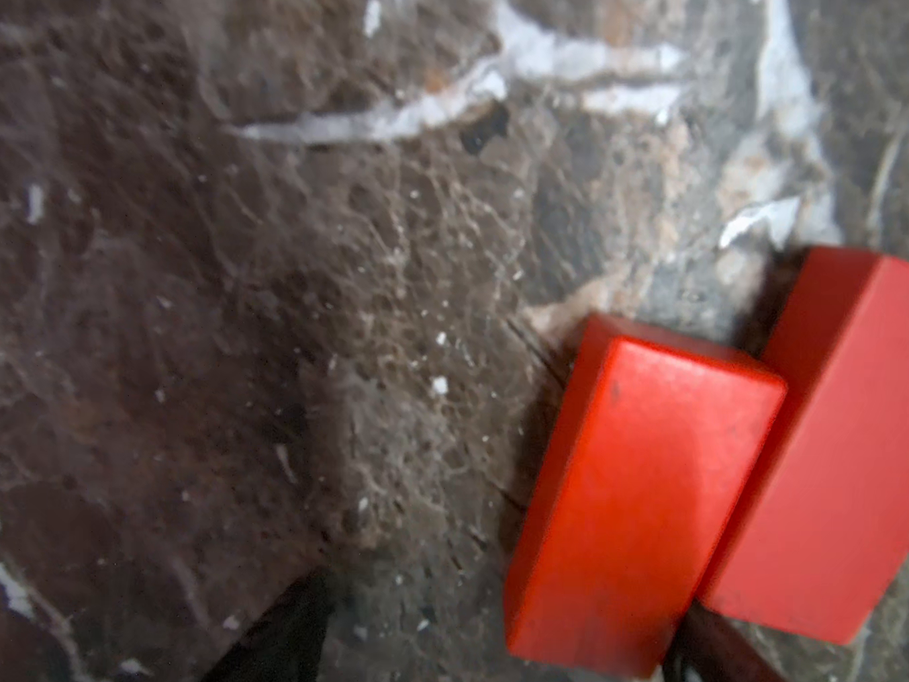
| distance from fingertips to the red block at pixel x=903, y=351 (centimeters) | 8 |
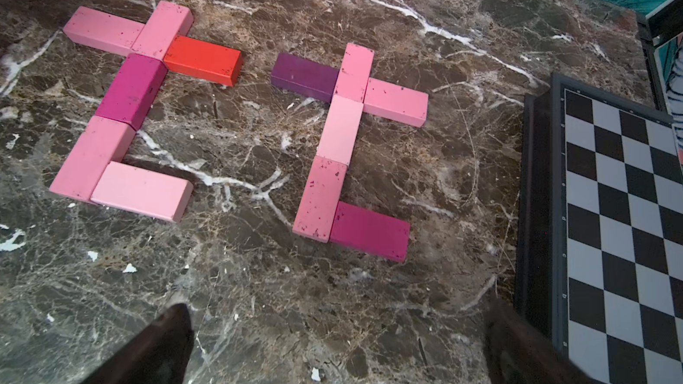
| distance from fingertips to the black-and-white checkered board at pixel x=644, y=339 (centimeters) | 25 |
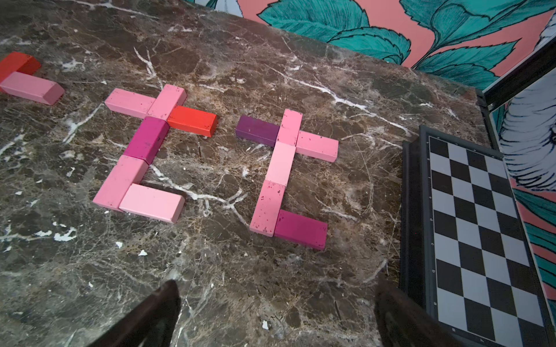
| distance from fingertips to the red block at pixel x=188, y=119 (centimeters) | 25 |
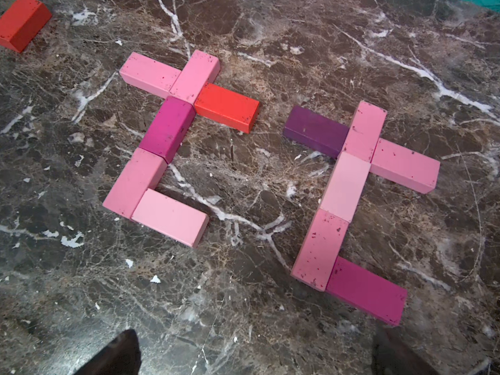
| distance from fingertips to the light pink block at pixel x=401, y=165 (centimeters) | 21 |
